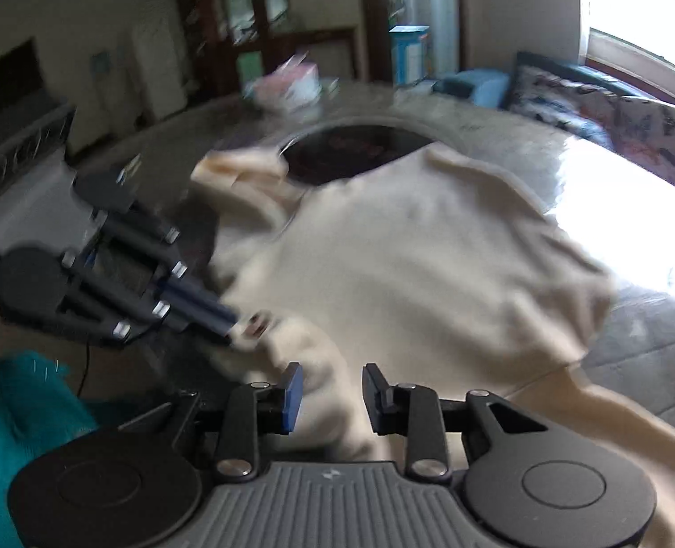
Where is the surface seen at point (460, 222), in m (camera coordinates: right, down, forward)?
(0.107, -0.045, 0.273)

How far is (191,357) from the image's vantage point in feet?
0.665

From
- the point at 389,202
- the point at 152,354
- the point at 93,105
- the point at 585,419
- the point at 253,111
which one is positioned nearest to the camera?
the point at 585,419

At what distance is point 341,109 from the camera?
539 millimetres

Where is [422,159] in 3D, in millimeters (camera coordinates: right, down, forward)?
(100, -134, 363)

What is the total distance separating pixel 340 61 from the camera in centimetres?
228.1

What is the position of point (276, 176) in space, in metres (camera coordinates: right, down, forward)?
(-0.068, -0.109, 0.358)

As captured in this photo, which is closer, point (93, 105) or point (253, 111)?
point (253, 111)

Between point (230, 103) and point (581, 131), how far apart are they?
5.037ft

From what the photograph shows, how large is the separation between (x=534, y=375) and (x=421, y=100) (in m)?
0.558

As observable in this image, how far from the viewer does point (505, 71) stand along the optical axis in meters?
1.463

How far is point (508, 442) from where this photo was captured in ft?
0.193

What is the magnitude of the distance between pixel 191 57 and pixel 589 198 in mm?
4440

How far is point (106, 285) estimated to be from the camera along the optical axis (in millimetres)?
144

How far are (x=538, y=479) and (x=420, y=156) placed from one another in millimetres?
375

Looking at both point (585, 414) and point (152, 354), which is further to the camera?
point (152, 354)

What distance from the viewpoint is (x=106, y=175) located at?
18.5 cm

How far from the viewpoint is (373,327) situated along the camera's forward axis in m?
0.202

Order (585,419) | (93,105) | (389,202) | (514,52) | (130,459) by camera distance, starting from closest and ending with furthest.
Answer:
(130,459) → (585,419) → (389,202) → (514,52) → (93,105)

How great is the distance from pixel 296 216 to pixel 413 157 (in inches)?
6.86

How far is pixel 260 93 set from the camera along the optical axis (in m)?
0.586

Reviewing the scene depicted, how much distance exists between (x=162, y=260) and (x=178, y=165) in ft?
1.091
